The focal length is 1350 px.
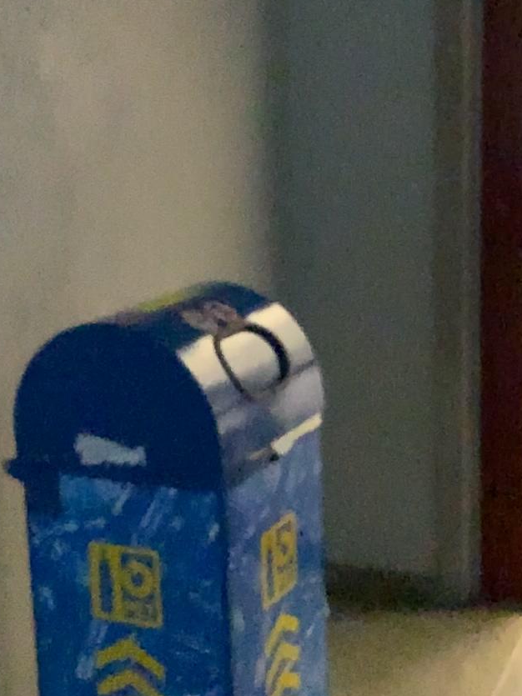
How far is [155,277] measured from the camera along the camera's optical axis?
2.96m

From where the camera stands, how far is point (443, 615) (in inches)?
143

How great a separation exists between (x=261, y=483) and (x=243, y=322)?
0.26 m

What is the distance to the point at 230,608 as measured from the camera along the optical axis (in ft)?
6.65

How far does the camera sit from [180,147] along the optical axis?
3.04m

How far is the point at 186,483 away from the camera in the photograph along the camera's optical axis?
2.02 m

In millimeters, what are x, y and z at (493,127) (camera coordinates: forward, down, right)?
(3401, -554, 584)

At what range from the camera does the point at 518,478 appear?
360 cm

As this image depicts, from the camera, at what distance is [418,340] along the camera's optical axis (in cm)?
358

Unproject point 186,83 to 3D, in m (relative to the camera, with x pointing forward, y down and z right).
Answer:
(3.04, -0.60, -0.17)

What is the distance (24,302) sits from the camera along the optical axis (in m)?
2.47

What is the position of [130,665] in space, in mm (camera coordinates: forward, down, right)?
(2129, 501, -206)

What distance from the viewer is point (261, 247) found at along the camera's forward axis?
3514 millimetres
